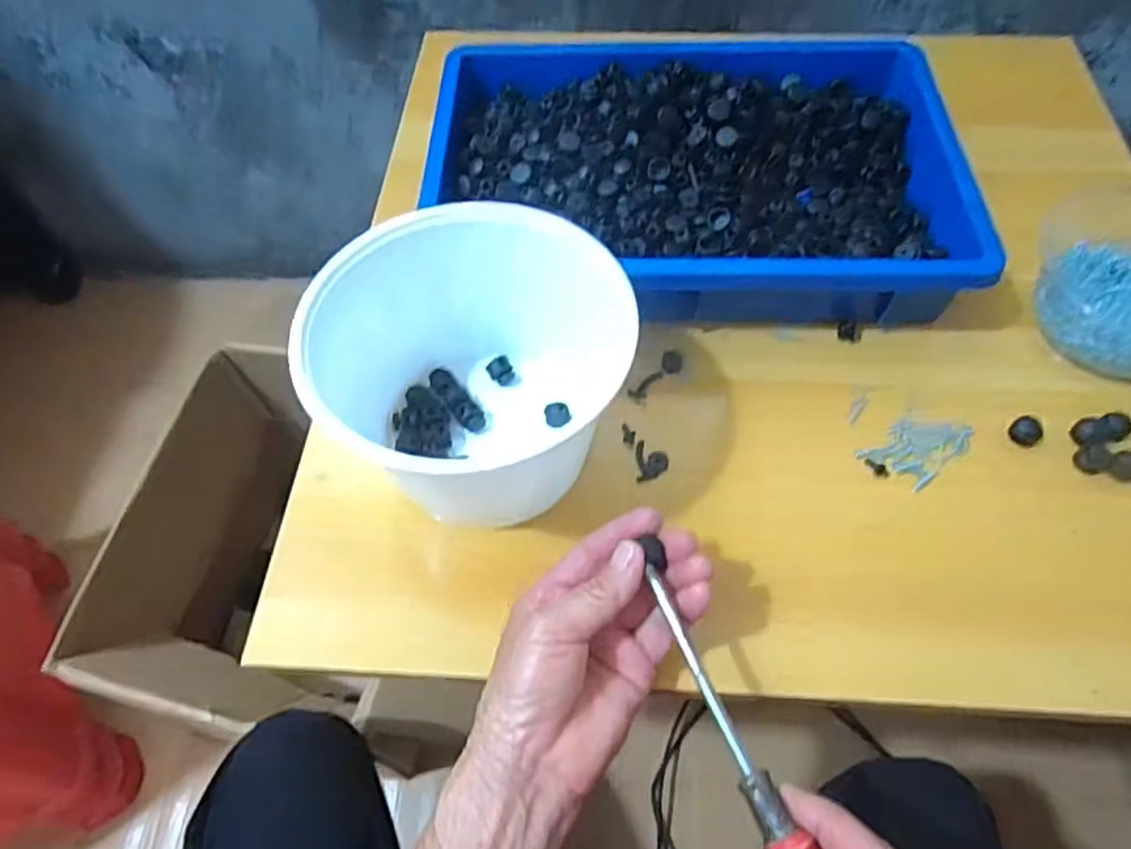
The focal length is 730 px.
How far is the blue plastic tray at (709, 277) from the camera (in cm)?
53.7
